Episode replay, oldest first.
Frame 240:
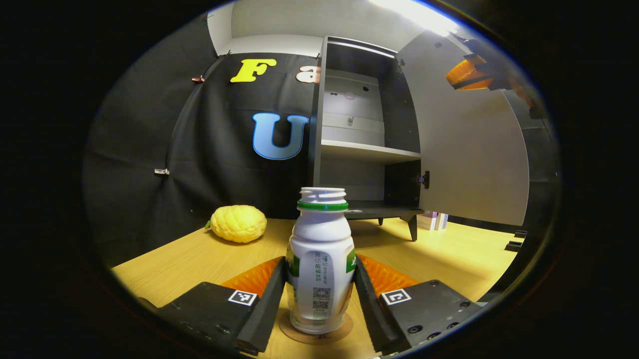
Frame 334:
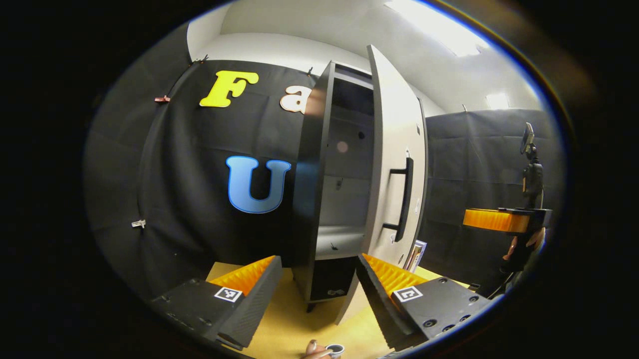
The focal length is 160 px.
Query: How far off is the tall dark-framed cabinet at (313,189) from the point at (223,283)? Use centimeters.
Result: 30.3 centimetres
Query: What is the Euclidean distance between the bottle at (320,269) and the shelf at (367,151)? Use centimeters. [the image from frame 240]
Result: 41.9 centimetres
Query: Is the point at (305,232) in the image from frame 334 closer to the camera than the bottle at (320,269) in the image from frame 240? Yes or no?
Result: no
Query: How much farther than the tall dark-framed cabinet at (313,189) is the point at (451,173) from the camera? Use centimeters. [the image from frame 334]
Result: 64.6 centimetres
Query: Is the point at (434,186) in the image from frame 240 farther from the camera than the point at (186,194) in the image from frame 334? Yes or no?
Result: no
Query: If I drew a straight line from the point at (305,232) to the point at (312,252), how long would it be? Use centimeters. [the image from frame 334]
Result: 7.1 centimetres
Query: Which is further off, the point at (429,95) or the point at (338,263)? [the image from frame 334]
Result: the point at (429,95)
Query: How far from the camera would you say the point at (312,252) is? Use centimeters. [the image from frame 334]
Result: 35.4 centimetres
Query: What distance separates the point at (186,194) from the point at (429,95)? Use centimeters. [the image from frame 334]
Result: 309.7 centimetres
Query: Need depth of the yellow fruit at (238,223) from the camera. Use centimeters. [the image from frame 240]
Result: 42.1 centimetres
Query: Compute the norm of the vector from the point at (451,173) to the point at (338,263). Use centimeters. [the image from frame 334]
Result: 122.0 centimetres
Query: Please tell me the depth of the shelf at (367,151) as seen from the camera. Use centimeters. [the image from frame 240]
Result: 44.8 centimetres
